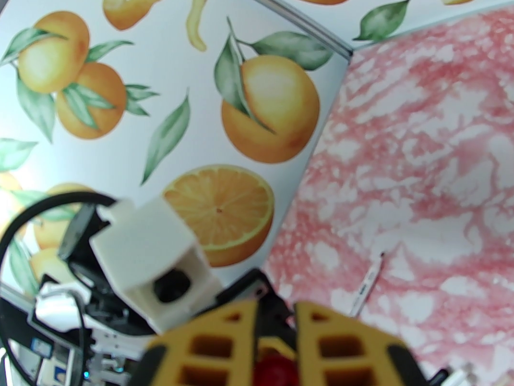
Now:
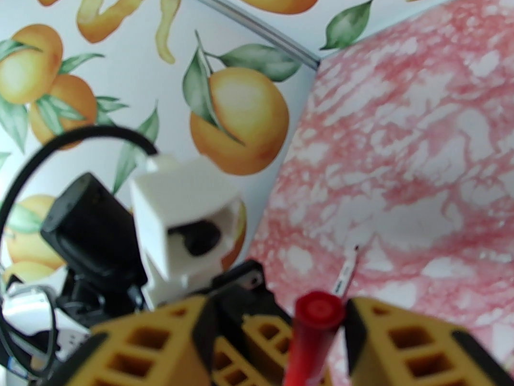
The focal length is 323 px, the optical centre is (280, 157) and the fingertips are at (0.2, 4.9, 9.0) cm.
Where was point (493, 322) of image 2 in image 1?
[496, 343]
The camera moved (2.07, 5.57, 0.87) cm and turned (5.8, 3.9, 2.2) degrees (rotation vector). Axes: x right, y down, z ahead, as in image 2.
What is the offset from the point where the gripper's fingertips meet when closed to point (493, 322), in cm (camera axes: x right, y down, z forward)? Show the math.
In image 1: (496, 343)
Lens distortion: too large to triangulate
Depth by eye: about 21.1 cm
Right of the camera: about 19.8 cm
Down from the camera: about 15.3 cm
Offset = (right, down, depth) - fingertips = (19.8, 15.3, 21.1) - (0.2, 4.9, 9.0) = (19.6, 10.4, 12.1) cm
Between the fingers? no
